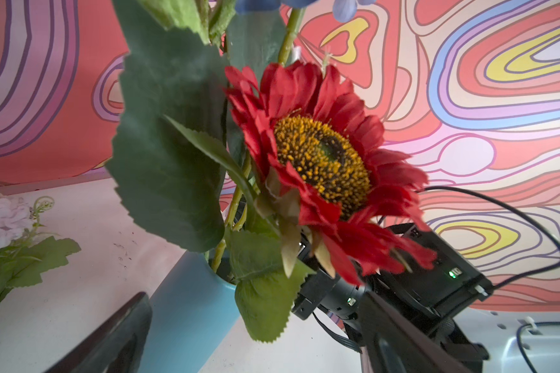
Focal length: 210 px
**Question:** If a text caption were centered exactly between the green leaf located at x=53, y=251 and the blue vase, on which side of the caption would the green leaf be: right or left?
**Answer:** left

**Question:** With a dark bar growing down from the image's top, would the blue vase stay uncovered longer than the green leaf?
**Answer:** yes

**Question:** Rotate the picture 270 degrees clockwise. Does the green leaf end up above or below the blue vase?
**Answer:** below

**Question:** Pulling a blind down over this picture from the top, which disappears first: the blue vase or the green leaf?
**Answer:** the green leaf

